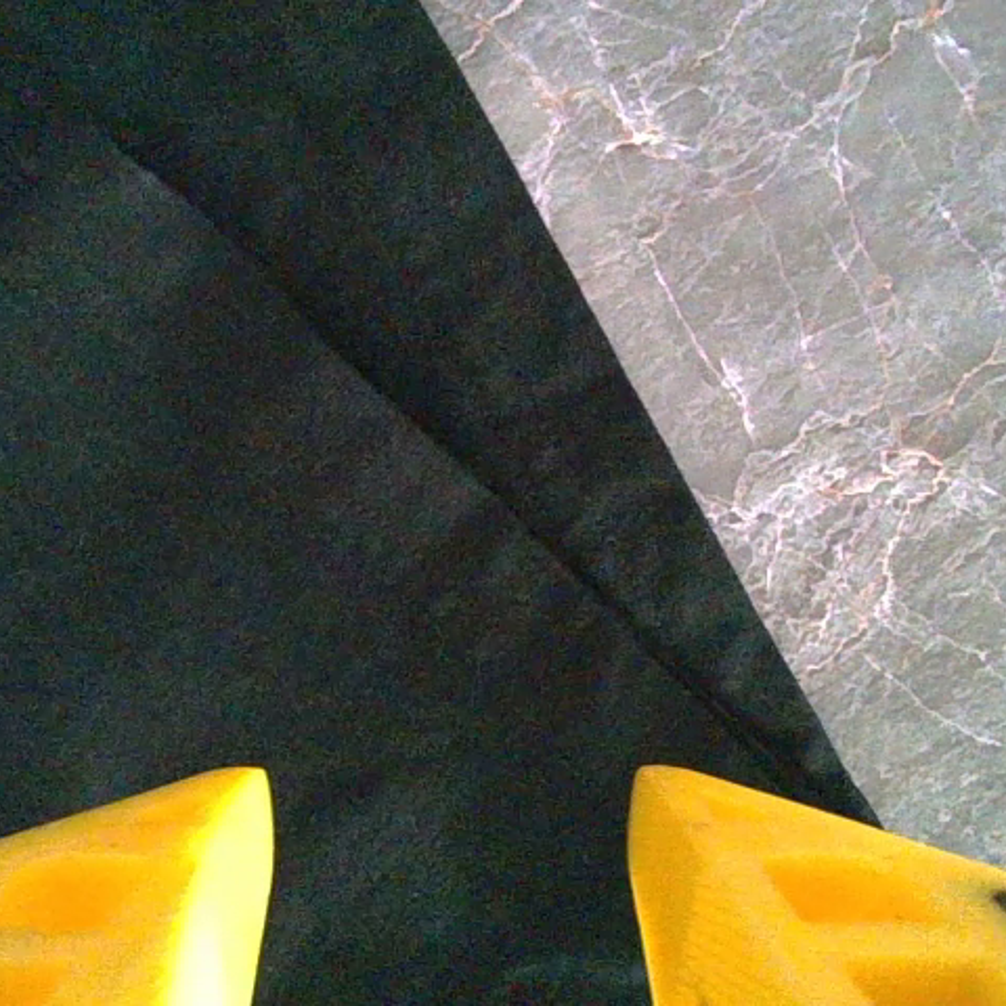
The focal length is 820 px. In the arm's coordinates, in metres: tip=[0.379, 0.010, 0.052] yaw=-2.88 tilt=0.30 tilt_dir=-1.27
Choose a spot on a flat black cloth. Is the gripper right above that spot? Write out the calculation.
Flat black cloth: pixel (189, 525)
Spot straight below the gripper: (454, 691)
Offset right in the picture ≈ -0.040 m
Offset up in the picture ≈ 0.026 m
Picture right, in the arm's axes = (cos(yaw), sin(yaw)) = (cos(-2.88), sin(-2.88)) = (-0.966, -0.259)
Picture up, in the arm's axes = (-sin(yaw), cos(yaw)) = (0.259, -0.966)
Move = offset right · picture right + offset up · picture up = -0.040 · (-0.966, -0.259) + 0.026 · (0.259, -0.966) = (0.045, -0.015) m
Target = tip + move = (0.379, 0.010) + (0.045, -0.015) = (0.424, -0.005) m
Distance to move = √(0.045² + (-0.015)²) = 0.047 m
Lined up (within 0.02 m)? 0.047 ≥ 0.02, so no
